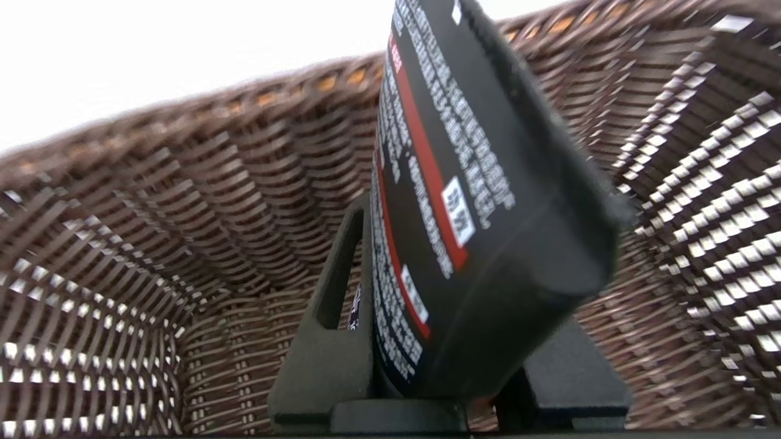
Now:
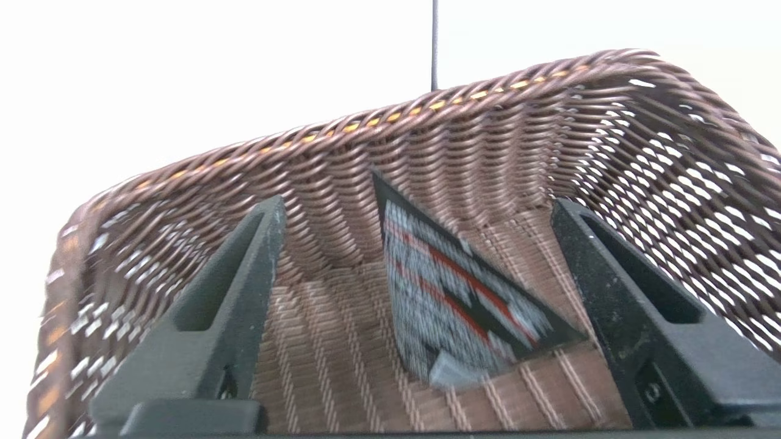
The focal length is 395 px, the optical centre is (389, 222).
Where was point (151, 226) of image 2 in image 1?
[46, 225]
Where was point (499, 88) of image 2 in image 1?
[534, 29]
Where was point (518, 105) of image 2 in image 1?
[560, 54]
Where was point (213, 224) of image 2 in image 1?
[139, 221]
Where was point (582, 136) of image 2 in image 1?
[639, 102]
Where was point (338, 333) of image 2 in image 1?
hidden
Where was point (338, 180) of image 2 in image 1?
[310, 159]
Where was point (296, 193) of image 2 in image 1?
[252, 177]
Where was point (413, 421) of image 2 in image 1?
out of view
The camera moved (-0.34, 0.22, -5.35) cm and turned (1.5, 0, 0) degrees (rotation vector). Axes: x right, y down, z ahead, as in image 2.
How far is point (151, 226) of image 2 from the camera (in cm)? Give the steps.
In image 1: (46, 225)
Lens distortion: small
Without the rotation = (46, 225) rotated by (-1.5, 0, 0) degrees = (46, 235)
Shift in x = 46 - 151 = -105 px
Pixels from centre = 46 - 389 = -343 px
Depth = (focal length * move right - pixels from centre * move ahead) / shift = (395 * (-0.34) - (-343) * (-5.35)) / (-105) = (-134.3 - 1835.05) / (-105) = -1969.35 / (-105) = 18.8 cm
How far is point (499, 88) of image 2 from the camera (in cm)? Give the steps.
In image 1: (534, 29)
Lens distortion: small
Without the rotation = (534, 29) rotated by (-1.5, 0, 0) degrees = (532, 42)
Shift in y = 42 - 88 = -46 px
Pixels from centre = 42 - 222 = -180 px
Depth = (focal length * move down - pixels from centre * move ahead) / shift = (395 * 0.22 - (-180) * (-5.35)) / (-46) = (86.9 - 963) / (-46) = -876.1 / (-46) = 19.0 cm
